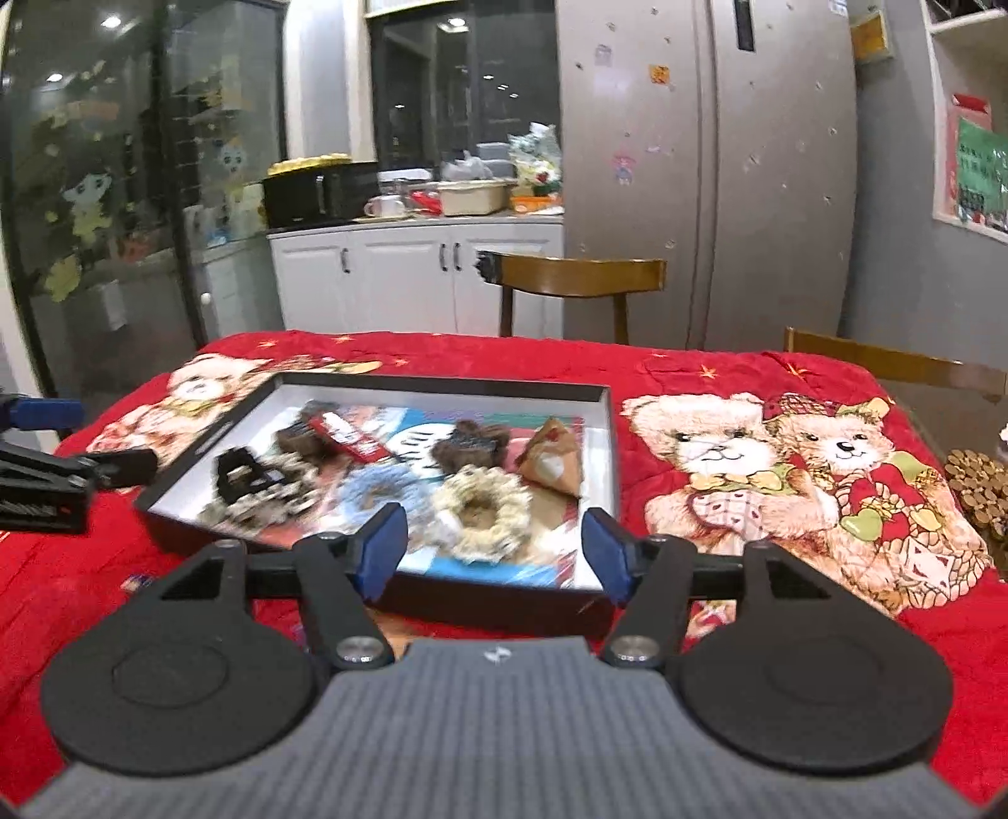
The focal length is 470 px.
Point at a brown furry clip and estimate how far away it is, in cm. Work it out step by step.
Location: (465, 443)
Edges: (429, 452), (509, 439)
Apparent size = √((509 - 429)² + (452 - 439)²) = 81 px
Physical size ≈ 6.0 cm
Distance from the camera = focal length · physical size / apparent size = 470 · 6.0 / 81 = 34.8 cm
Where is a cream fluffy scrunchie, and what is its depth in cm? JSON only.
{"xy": [482, 510], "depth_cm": 29.8}
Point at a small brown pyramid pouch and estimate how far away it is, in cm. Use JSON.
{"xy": [554, 463], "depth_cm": 30.4}
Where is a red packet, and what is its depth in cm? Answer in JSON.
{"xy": [349, 434], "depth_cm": 34.2}
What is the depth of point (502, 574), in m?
0.255
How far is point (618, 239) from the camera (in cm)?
128.4
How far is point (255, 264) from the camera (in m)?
2.030
